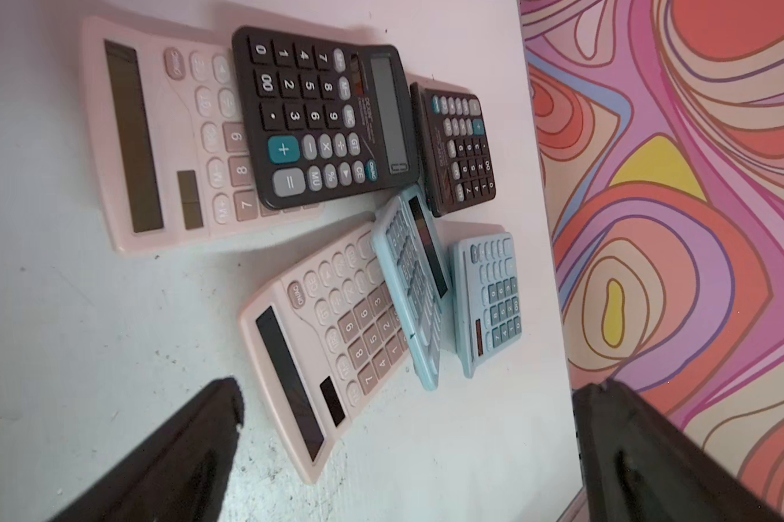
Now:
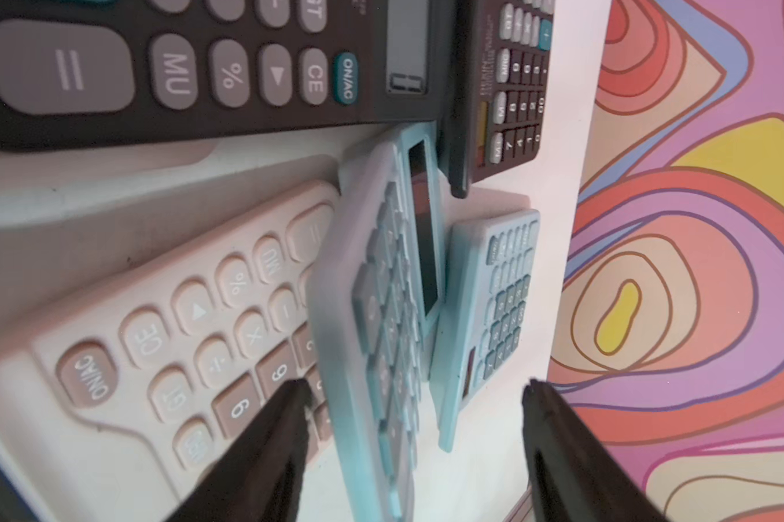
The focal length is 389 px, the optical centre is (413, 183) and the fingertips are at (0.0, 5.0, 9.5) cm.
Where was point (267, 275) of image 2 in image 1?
[352, 263]
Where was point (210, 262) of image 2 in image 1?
[329, 255]
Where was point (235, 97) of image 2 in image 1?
[332, 184]
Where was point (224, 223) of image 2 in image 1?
[332, 240]
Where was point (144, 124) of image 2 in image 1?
[308, 197]
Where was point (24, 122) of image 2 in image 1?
[280, 199]
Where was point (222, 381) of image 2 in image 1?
[340, 311]
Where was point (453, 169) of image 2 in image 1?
[433, 205]
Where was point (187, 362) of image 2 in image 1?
[326, 298]
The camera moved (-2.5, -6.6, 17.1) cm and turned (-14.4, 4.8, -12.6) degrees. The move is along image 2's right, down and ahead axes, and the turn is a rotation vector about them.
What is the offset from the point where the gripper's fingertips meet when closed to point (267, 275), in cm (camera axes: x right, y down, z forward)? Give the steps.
In image 1: (352, 263)
Lens distortion: small
Corrected for the turn = (352, 263) rotated by (14.4, -4.8, 12.6) degrees = (314, 147)
Parallax in y = 147 - 275 = -128 px
Pixels from centre = 147 - 183 = -36 px
Depth = (focal length * move down - pixels from centre * move ahead) / parallax = (389 * (-6.6) - (-36) * 17.1) / (-128) = (-2567.4 - (-615.6)) / (-128) = -1951.8 / (-128) = 15.2 cm
Right of the camera: about -5.7 cm
Down from the camera: about 3.4 cm
From the fingertips = (right, down, depth) - fingertips = (-5.7, 3.4, 15.2) - (0.0, 5.0, 9.5) = (-5.7, -1.6, 5.7) cm
Between the fingers? no
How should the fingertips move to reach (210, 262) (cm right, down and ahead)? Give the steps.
In image 1: (329, 255)
Lens distortion: small
Corrected for the turn = (329, 255) rotated by (14.4, -4.8, 12.6) degrees = (292, 134)
Parallax in y = 134 - 262 = -128 px
Pixels from centre = 134 - 183 = -49 px
Depth = (focal length * move down - pixels from centre * move ahead) / parallax = (389 * (-6.6) - (-49) * 17.1) / (-128) = (-2567.4 - (-837.9)) / (-128) = -1729.5 / (-128) = 13.5 cm
Right of the camera: about -7.1 cm
Down from the camera: about 2.6 cm
From the fingertips = (right, down, depth) - fingertips = (-7.1, 2.6, 13.5) - (0.0, 5.0, 9.5) = (-7.1, -2.4, 4.0) cm
Between the fingers? no
